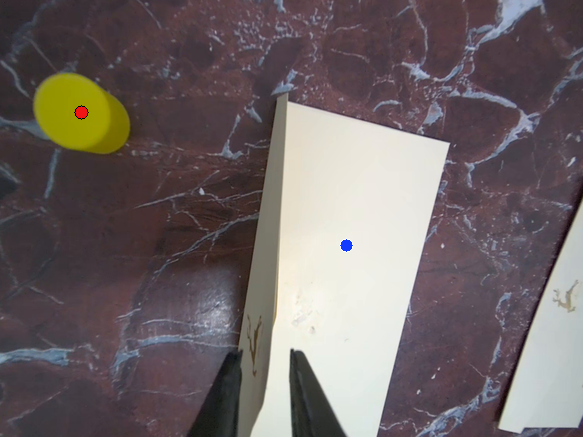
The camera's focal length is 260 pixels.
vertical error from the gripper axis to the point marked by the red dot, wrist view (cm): up 8
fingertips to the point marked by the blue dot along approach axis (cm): 7
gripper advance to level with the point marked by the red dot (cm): 4
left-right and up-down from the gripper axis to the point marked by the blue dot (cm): right 5, up 0
